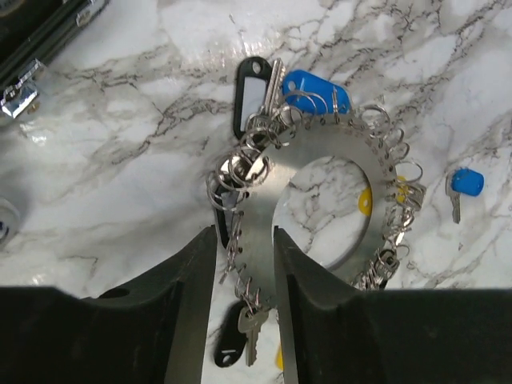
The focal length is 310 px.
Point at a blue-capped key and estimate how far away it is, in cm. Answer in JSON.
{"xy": [298, 80], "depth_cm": 18.7}
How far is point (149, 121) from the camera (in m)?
0.159
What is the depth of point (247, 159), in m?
0.178
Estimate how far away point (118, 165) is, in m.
0.157
